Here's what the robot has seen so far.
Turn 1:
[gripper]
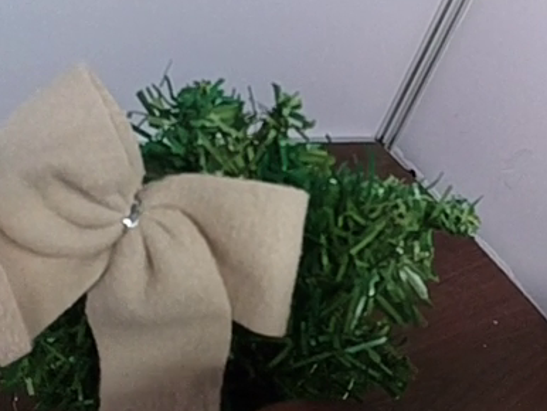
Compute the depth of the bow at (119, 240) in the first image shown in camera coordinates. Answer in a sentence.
The camera's distance to the bow at (119, 240) in the first image shown comes out to 12.1 centimeters.
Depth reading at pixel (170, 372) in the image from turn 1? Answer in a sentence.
The distance between the lens and pixel (170, 372) in the image from turn 1 is 12.8 centimeters.
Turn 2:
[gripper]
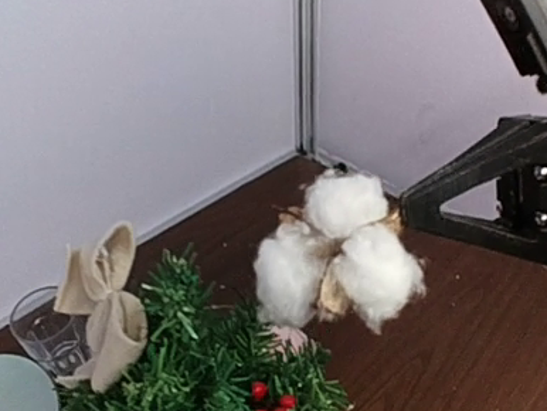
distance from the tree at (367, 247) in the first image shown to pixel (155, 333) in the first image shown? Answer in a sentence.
Between the tree at (367, 247) in the first image shown and pixel (155, 333) in the first image shown, the distance is 7.0 centimeters.
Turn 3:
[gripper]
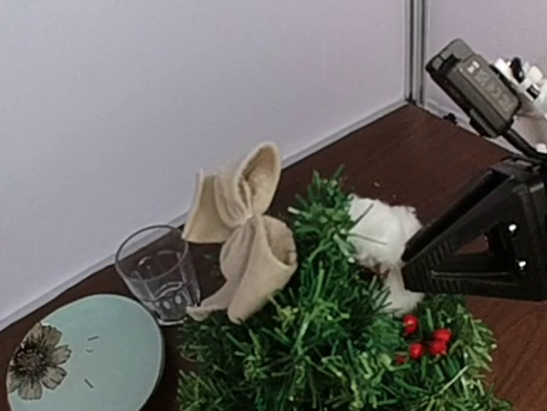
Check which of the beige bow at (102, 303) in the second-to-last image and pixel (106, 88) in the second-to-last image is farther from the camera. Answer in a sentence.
Checking the beige bow at (102, 303) in the second-to-last image against pixel (106, 88) in the second-to-last image, the farther from the camera turns out to be pixel (106, 88) in the second-to-last image.
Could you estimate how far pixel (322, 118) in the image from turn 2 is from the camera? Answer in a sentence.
The camera sees pixel (322, 118) in the image from turn 2 at a depth of 90.4 centimeters.
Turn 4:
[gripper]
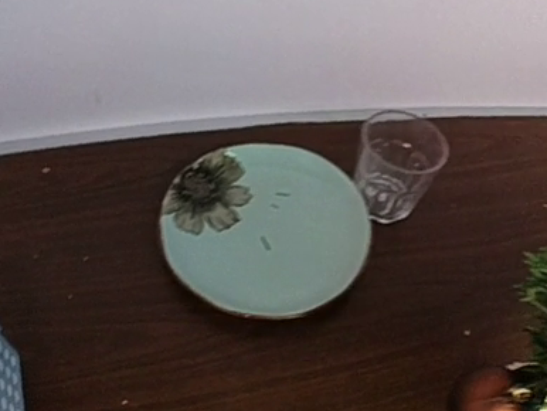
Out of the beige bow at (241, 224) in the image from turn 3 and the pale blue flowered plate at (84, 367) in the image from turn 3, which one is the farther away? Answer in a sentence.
Out of the beige bow at (241, 224) in the image from turn 3 and the pale blue flowered plate at (84, 367) in the image from turn 3, the one further from the camera is the pale blue flowered plate.
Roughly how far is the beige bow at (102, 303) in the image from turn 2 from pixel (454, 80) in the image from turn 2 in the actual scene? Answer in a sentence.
The estimated distance from pixel (454, 80) in the image from turn 2 to the beige bow at (102, 303) in the image from turn 2 is 60.4 centimeters.
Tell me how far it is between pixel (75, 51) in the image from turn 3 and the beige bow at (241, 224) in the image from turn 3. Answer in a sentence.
The actual distance between pixel (75, 51) in the image from turn 3 and the beige bow at (241, 224) in the image from turn 3 is close to 38.3 centimeters.
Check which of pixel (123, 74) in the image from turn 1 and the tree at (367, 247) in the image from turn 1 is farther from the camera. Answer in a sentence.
Of pixel (123, 74) in the image from turn 1 and the tree at (367, 247) in the image from turn 1, the one farther from the camera is pixel (123, 74) in the image from turn 1.
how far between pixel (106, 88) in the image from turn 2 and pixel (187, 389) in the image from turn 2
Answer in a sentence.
The real-world distance between pixel (106, 88) in the image from turn 2 and pixel (187, 389) in the image from turn 2 is approximately 50.1 centimeters.
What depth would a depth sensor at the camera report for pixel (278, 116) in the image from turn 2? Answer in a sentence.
The camera sees pixel (278, 116) in the image from turn 2 at a depth of 86.9 centimeters.
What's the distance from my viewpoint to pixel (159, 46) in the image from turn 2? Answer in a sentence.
Pixel (159, 46) in the image from turn 2 sits 63.6 centimeters from the camera.
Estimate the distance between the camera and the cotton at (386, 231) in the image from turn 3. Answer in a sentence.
The cotton at (386, 231) in the image from turn 3 is at a depth of 24.9 centimeters.
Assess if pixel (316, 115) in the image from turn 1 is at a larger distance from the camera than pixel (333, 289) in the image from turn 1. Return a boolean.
True
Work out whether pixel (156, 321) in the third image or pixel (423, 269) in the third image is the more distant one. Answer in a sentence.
Ranking pixel (156, 321) in the third image and pixel (423, 269) in the third image by depth, the farther comes out as pixel (156, 321) in the third image.
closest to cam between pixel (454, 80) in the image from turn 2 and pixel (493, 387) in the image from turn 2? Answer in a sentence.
Of pixel (454, 80) in the image from turn 2 and pixel (493, 387) in the image from turn 2, the camera is closer to pixel (493, 387) in the image from turn 2.
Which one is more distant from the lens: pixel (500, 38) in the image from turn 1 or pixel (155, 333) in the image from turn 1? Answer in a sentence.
When pixel (500, 38) in the image from turn 1 and pixel (155, 333) in the image from turn 1 are compared by camera distance, the farther is pixel (500, 38) in the image from turn 1.
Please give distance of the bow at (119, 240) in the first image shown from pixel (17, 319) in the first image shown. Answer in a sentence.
A straight line from the bow at (119, 240) in the first image shown to pixel (17, 319) in the first image shown would be 3.4 centimeters long.
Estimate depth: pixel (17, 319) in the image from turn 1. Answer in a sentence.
Along the camera's viewing axis, pixel (17, 319) in the image from turn 1 is 10.0 centimeters out.
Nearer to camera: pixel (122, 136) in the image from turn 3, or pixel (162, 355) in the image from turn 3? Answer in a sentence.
Of the two, pixel (122, 136) in the image from turn 3 and pixel (162, 355) in the image from turn 3, the one nearest the camera is pixel (162, 355) in the image from turn 3.
